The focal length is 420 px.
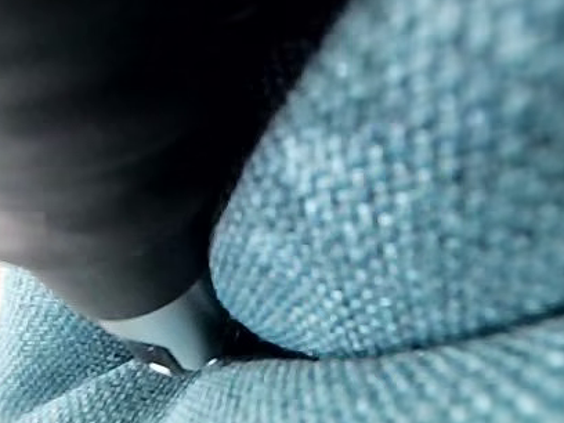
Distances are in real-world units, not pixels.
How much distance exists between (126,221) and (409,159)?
0.05 meters

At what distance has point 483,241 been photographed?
5.3cm

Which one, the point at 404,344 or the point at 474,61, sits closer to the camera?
the point at 474,61

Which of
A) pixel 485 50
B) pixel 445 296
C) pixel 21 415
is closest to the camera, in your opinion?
pixel 485 50

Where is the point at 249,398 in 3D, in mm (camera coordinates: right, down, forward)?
(-6, 33, 74)

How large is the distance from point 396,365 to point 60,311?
0.07m

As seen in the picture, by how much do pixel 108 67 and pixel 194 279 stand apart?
0.04 metres

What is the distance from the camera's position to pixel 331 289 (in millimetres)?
66

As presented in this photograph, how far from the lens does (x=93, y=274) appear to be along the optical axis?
0.256 ft

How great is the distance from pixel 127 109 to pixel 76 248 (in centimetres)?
2.9

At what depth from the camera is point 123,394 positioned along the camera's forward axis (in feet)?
0.27

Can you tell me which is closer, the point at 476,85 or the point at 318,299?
the point at 476,85

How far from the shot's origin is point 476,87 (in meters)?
0.04

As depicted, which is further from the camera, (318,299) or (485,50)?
(318,299)

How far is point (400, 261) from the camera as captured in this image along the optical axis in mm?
60

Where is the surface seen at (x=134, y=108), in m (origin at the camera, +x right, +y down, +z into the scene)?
(-0.023, -0.016, 0.065)

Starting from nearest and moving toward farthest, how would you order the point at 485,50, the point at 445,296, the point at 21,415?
the point at 485,50, the point at 445,296, the point at 21,415

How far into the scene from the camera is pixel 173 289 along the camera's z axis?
0.08 m

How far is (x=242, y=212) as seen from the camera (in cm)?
6.7

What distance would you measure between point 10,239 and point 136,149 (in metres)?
0.03

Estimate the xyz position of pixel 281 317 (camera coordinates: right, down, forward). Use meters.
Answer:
(0.000, 0.018, 0.072)

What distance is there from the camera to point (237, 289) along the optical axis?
7.4 cm

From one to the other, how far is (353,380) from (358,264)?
1.9cm
